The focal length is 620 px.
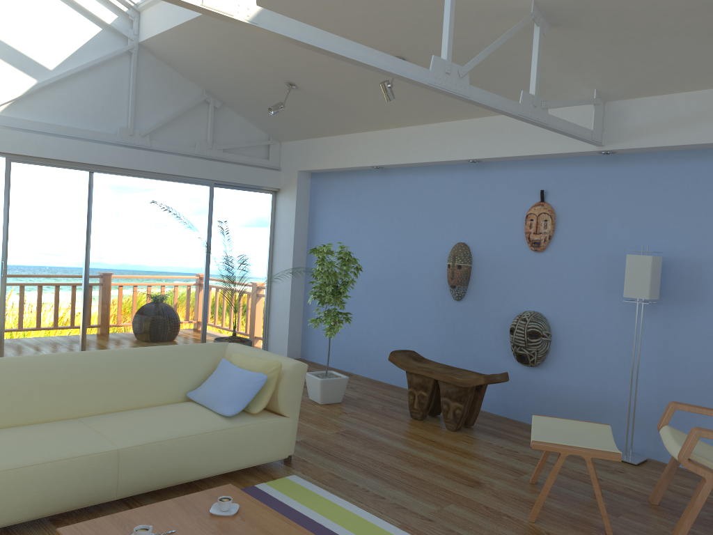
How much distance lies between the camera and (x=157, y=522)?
8.35 feet

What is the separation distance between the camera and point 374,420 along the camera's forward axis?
496 cm

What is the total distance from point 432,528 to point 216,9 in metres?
2.59

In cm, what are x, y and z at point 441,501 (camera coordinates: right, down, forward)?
(48, 131, 345)

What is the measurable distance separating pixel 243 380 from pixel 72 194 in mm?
3176

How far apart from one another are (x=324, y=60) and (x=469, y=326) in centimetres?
266

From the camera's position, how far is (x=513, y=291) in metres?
5.27

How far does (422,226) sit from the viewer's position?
6011mm

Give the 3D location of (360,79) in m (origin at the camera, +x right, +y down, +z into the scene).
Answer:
(0.03, -1.63, 5.35)

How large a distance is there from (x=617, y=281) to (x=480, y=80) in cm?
185

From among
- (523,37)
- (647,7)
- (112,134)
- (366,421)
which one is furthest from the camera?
(112,134)

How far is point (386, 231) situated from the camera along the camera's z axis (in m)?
6.36

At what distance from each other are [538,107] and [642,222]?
1305 millimetres

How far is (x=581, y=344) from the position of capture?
482 centimetres

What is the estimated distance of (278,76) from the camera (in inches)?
228

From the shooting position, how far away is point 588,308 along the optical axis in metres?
4.78

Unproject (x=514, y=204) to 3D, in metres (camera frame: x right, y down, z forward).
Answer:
(1.35, -0.54, 5.28)

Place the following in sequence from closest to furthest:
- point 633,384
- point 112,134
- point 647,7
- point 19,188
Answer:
1. point 647,7
2. point 633,384
3. point 19,188
4. point 112,134

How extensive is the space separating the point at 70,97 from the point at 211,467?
4.03 meters

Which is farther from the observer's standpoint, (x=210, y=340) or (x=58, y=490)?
(x=210, y=340)

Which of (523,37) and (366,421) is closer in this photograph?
(523,37)

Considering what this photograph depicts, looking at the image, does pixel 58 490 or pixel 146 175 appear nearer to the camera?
pixel 58 490

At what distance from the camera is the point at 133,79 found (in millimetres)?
6086
